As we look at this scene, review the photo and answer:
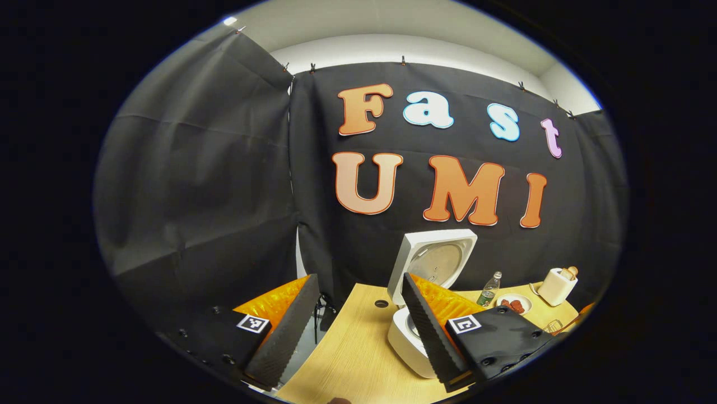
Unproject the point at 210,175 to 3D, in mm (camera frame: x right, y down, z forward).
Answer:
(-449, -96, 396)

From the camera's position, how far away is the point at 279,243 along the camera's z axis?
2.416ft

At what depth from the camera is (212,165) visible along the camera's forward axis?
0.40 m

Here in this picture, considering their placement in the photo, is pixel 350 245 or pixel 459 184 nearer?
pixel 459 184

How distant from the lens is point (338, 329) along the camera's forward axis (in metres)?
0.45

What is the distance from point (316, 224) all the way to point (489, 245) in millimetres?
861

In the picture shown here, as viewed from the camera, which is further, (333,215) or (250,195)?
(333,215)

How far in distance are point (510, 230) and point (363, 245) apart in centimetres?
71.8

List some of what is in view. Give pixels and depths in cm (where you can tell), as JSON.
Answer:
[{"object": "white rice cooker", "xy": [406, 336], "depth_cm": 27.8}, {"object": "wooden table", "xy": [347, 359]}]

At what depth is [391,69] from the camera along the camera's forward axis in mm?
660

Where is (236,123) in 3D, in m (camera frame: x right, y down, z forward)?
(-0.448, -0.332, 0.472)

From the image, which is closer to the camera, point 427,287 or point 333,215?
point 427,287

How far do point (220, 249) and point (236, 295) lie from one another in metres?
0.21

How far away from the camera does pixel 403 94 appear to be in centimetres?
67.2

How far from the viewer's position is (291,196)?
2.799ft

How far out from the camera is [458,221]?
0.67 m

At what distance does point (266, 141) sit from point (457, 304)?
0.83 metres

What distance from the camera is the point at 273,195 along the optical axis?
28.02 inches
